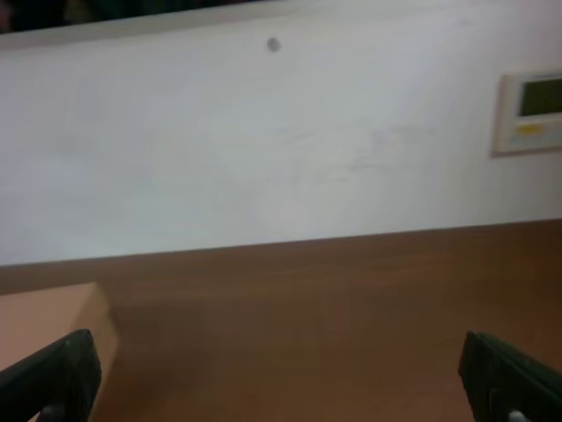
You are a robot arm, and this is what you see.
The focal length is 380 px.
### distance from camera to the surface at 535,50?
Somewhere near 55 centimetres.

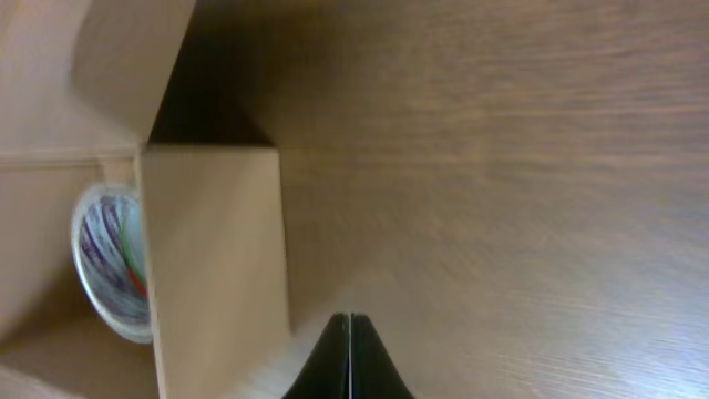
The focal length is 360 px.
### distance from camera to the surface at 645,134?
Somewhere near 16 centimetres.

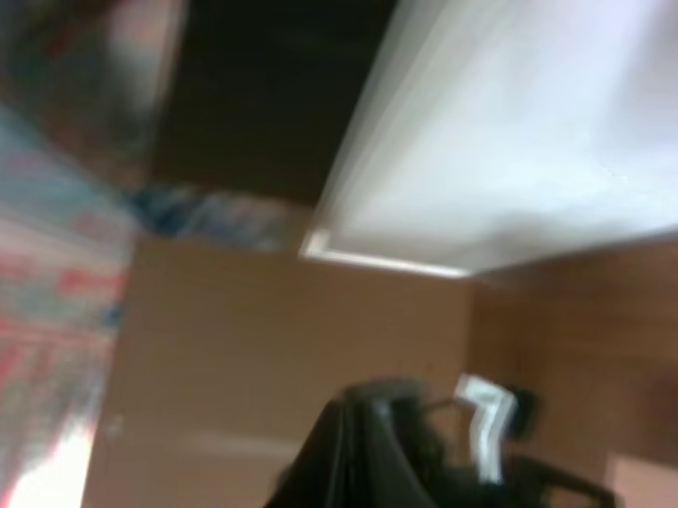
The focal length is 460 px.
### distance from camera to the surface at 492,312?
Somewhere near 95 centimetres.

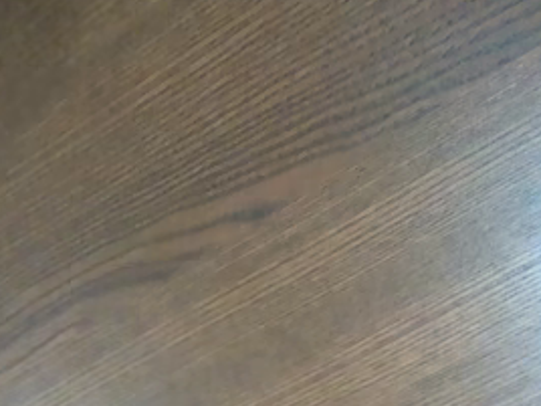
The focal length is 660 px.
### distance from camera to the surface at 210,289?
Somewhere near 28 centimetres.

